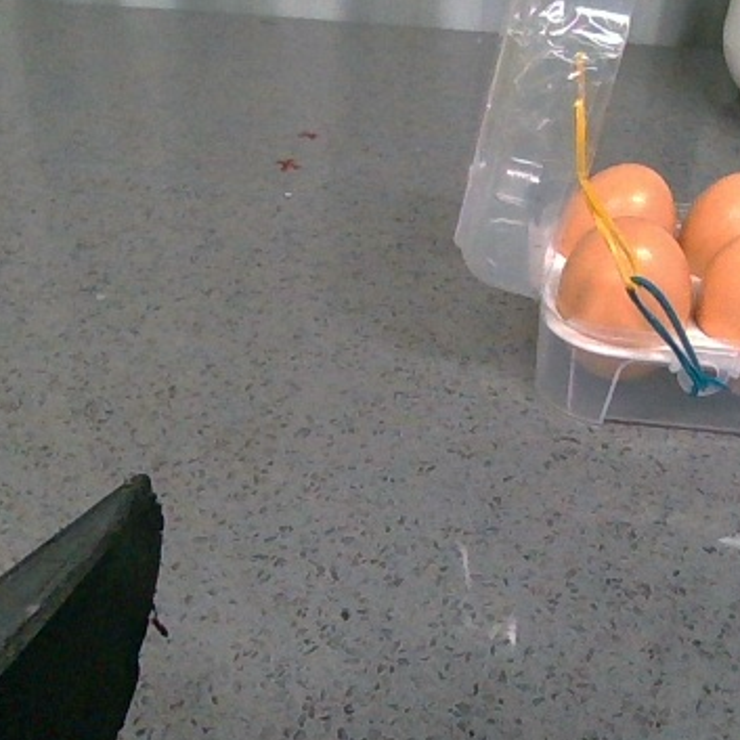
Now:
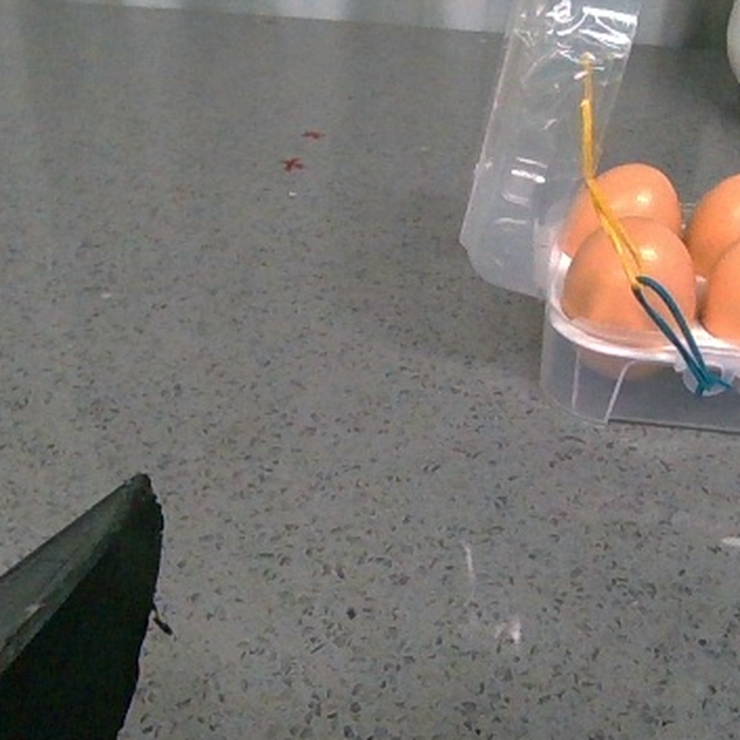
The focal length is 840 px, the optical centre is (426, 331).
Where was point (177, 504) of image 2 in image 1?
[170, 505]
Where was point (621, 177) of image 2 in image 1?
[616, 176]
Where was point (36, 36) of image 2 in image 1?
[32, 37]
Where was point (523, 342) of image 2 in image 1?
[518, 343]
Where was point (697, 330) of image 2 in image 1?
[691, 330]
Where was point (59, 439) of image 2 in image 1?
[53, 440]
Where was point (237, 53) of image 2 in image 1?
[234, 53]
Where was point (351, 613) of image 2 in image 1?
[345, 614]
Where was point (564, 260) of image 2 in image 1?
[559, 261]
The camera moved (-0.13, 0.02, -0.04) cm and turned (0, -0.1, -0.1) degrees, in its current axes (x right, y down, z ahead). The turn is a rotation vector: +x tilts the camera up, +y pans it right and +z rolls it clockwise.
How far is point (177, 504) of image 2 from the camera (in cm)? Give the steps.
Match in image 1: (170, 505)
Lens distortion: small
Without the rotation = (170, 505) rotated by (0, 0.1, 0.1) degrees = (171, 504)
Shift in x = 171 − 177 = -6 px, too small to triangulate
Depth ≈ 23.0 cm
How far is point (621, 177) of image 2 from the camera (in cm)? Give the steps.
Match in image 1: (616, 176)
Lens distortion: small
Without the rotation = (616, 176) rotated by (0, 0.1, 0.1) degrees = (618, 176)
Shift in x = 618 − 621 = -3 px, too small to triangulate
Depth ≈ 28.9 cm
